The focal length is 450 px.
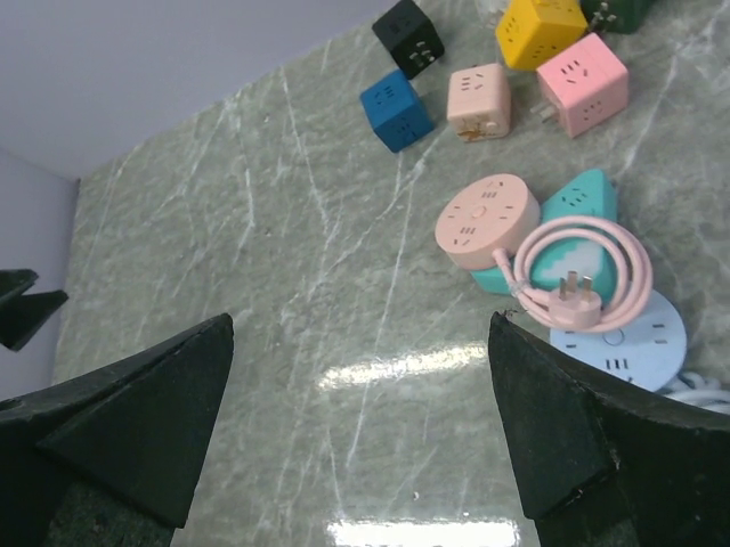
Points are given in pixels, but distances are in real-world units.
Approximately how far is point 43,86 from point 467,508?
867mm

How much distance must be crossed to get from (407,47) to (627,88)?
25.2 centimetres

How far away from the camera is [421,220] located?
1.700 ft

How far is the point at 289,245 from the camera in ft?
1.98

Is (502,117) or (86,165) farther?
(86,165)

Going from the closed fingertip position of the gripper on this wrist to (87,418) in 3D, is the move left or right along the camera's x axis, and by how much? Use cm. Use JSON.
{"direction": "left", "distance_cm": 4.4}

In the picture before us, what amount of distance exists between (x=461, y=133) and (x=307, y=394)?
349mm

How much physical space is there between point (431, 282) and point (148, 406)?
1.353 ft

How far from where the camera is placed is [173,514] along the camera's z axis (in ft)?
0.35

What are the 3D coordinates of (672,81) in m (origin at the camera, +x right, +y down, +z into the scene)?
(0.288, -0.183, 0.428)

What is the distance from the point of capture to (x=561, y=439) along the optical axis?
3.48 inches

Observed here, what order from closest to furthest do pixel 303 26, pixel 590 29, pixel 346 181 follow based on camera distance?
pixel 590 29 < pixel 346 181 < pixel 303 26

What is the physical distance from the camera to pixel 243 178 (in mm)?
685

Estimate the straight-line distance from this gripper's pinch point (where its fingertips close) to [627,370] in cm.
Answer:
29.7

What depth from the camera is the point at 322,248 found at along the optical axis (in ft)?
1.89

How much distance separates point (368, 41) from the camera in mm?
634

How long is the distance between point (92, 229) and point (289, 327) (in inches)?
21.24

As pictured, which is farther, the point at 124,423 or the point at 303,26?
the point at 303,26

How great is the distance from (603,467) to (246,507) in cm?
55.4

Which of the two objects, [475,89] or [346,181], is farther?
[346,181]

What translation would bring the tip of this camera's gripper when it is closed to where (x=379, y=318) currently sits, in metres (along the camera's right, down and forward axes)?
(0.012, 0.035, 0.362)

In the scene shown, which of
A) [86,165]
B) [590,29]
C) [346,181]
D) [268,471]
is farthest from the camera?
[86,165]

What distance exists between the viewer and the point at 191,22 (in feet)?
2.08

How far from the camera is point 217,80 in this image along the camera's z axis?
2.414ft

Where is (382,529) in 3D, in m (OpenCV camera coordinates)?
(0.009, 0.260, 0.448)

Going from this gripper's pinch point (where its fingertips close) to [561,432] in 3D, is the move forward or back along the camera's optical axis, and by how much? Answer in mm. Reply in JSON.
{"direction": "back", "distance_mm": 61}

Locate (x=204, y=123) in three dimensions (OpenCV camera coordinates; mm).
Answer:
(-292, -255, 770)
